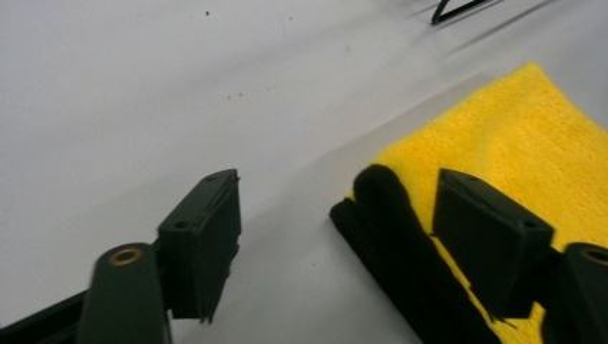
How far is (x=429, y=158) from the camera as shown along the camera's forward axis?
150mm

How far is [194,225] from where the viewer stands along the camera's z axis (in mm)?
67

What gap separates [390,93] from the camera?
175 mm

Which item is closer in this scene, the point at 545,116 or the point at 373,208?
the point at 373,208

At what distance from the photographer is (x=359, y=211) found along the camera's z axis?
0.418 ft

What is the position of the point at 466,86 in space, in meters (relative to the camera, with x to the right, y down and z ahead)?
(0.099, -0.051, 0.187)

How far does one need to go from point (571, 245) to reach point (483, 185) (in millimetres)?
25

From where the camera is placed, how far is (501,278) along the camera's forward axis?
72 mm

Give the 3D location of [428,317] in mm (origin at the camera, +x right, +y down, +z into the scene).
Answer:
(46, 53, 113)

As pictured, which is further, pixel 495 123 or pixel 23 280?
pixel 495 123

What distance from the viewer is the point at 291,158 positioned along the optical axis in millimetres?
148

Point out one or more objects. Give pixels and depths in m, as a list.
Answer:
- yellow cloth (516, 151): 0.167 m

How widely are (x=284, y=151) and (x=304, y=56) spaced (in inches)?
2.53

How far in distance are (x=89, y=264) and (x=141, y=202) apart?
2.9 centimetres

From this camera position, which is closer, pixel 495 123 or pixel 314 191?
pixel 314 191

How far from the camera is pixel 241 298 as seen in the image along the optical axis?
0.118 metres

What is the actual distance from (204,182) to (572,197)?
0.592 feet

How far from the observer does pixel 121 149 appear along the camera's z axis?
13.8 centimetres
